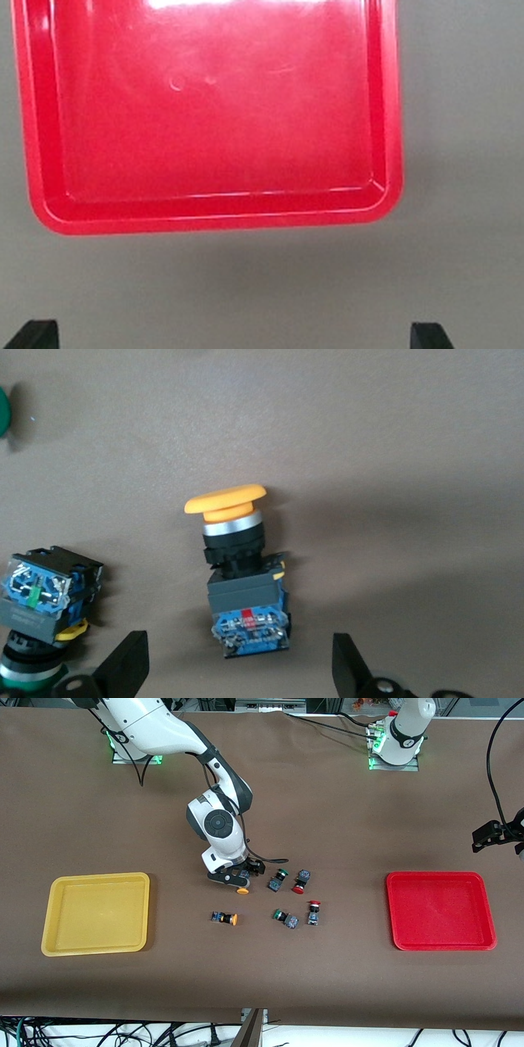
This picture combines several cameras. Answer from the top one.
Input: Do you know how far the fingertips are from the red tray at pixel <208, 75>?
[a] 16 inches
[b] 38 inches
[c] 24 inches
[d] 10 inches
Output: [a] 16 inches
